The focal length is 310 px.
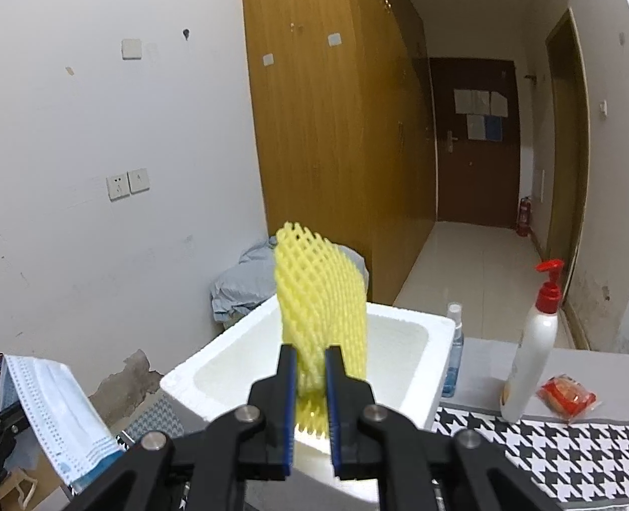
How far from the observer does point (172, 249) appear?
1.145m

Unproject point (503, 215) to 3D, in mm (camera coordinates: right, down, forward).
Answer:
(2285, -512, 3207)

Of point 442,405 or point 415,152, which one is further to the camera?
point 415,152

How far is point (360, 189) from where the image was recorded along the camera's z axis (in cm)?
135.7

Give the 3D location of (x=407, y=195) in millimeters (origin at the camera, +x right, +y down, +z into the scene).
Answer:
(656, -430, 2081)

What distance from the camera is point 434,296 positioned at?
6.669 ft

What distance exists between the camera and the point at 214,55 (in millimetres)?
1161

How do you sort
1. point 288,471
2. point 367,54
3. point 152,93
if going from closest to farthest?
point 288,471 < point 152,93 < point 367,54

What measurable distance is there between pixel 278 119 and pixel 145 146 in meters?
0.681

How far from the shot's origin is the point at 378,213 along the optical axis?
151.4 cm

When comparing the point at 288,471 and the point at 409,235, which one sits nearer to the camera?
the point at 288,471

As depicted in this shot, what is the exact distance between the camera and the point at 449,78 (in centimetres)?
294.3

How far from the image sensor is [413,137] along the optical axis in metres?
2.147

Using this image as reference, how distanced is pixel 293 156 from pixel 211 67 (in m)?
0.601

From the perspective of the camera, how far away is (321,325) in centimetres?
12.8

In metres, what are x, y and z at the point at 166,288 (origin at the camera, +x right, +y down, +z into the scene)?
(-0.595, 0.125, 1.130)

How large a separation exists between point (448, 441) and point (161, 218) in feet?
3.976

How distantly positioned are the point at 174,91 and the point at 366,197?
957 millimetres

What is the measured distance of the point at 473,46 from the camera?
8.588 ft

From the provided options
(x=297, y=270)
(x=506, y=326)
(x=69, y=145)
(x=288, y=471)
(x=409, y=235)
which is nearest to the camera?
(x=288, y=471)

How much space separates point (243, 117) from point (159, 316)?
102.2 cm

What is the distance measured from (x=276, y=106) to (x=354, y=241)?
2.551ft

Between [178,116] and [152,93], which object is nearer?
[152,93]
